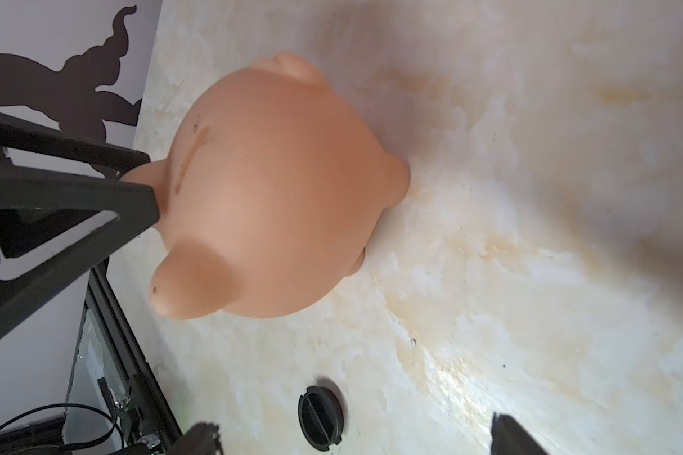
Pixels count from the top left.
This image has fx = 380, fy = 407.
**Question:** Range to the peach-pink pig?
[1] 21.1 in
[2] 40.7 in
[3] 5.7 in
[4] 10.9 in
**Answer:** 3

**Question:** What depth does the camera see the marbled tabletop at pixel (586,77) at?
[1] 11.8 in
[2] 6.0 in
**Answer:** 2

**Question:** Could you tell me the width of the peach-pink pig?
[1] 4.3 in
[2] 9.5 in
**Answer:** 1

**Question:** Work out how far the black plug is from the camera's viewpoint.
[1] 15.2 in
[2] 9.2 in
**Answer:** 2

